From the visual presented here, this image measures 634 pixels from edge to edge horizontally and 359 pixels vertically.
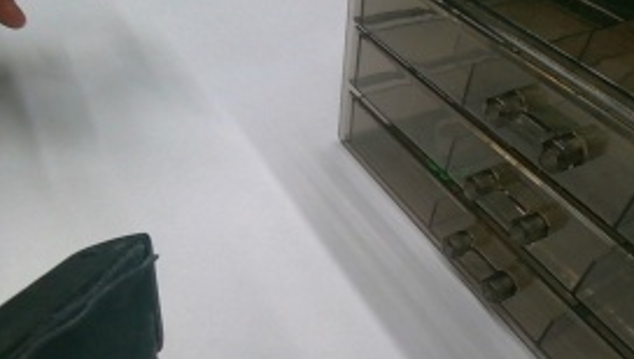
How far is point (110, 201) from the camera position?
24.9 centimetres

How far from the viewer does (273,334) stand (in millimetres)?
196

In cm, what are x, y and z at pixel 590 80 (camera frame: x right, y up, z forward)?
(7.9, 2.8, 14.1)

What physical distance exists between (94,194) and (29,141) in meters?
0.059

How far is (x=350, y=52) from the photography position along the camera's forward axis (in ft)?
0.814

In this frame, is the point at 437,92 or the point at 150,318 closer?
the point at 150,318

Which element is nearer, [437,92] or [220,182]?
[437,92]

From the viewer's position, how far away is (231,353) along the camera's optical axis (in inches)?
7.46

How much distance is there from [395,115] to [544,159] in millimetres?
90

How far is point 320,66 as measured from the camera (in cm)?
34.8

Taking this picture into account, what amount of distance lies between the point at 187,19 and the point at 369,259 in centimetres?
25.4

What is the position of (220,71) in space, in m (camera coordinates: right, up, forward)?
(-0.061, 0.069, 0.338)

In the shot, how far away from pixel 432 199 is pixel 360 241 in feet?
0.127

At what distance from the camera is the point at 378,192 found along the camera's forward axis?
0.841 feet

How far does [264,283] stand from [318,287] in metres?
0.023

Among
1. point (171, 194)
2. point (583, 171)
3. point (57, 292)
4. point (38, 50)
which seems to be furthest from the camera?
point (38, 50)

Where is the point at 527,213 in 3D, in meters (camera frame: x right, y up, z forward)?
(0.073, -0.012, 0.169)

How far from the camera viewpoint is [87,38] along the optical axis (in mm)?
363

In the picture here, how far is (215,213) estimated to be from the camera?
244 millimetres

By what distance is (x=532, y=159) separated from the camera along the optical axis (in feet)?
0.532

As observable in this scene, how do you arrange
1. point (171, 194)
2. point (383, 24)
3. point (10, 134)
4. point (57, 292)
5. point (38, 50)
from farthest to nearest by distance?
point (38, 50)
point (10, 134)
point (171, 194)
point (383, 24)
point (57, 292)

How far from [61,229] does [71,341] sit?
18.8 centimetres

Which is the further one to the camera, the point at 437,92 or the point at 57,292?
the point at 437,92
